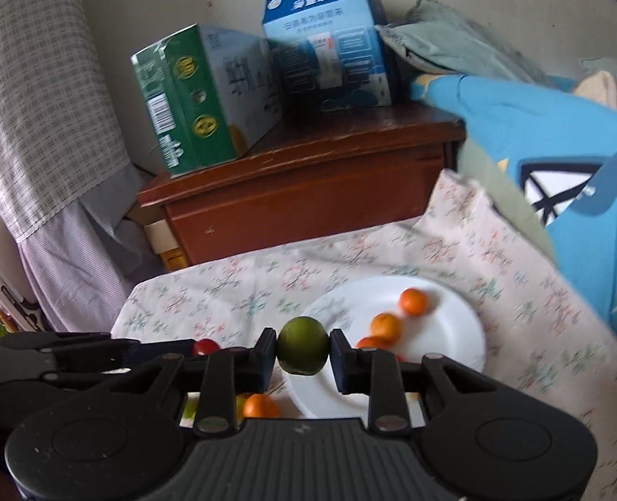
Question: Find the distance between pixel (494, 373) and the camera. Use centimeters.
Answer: 23.2 centimeters

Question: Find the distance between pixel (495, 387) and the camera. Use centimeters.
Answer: 6.3 centimeters

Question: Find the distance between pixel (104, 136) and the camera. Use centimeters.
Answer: 54.9 centimeters

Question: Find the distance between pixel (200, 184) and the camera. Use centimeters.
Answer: 40.1 centimeters

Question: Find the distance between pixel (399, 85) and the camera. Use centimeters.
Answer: 51.9 centimeters

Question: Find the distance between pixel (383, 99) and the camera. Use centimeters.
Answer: 51.4 centimeters

